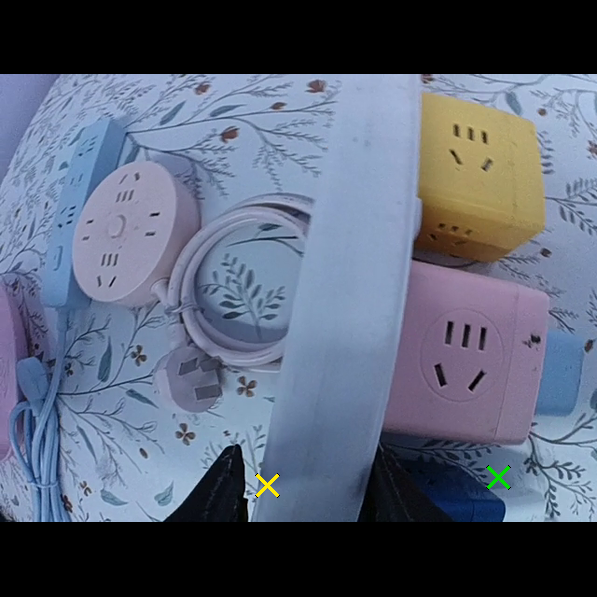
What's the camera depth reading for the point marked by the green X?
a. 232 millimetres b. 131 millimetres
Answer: b. 131 millimetres
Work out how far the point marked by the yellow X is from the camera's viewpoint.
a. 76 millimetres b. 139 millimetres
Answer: a. 76 millimetres
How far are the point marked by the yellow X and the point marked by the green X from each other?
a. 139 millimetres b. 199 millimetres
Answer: a. 139 millimetres
